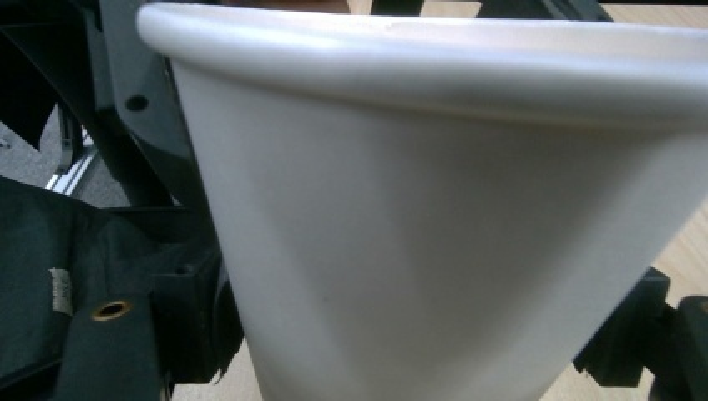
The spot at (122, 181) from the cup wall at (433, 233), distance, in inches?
Approximately 19.4 inches.

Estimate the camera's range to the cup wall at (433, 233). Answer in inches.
Approximately 1.6 inches.

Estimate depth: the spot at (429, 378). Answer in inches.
Approximately 2.4 inches.

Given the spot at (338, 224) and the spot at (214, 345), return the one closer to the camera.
The spot at (338, 224).

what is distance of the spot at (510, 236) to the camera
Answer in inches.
Approximately 1.6 inches.

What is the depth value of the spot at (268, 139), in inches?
Approximately 1.6 inches.

